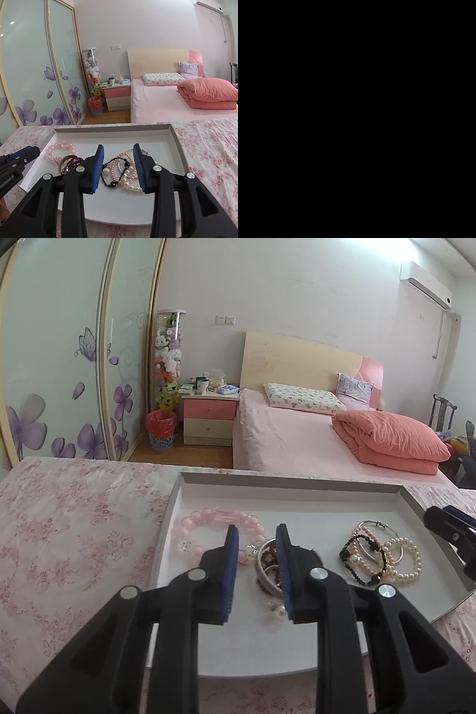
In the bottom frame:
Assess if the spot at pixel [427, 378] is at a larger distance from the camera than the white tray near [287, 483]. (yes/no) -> Yes.
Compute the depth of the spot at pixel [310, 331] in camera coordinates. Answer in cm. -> 170.2
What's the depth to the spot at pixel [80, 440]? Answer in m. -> 1.003
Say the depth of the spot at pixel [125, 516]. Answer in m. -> 0.231
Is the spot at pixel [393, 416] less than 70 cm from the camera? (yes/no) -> No.
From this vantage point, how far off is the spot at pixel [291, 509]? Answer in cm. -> 26.2
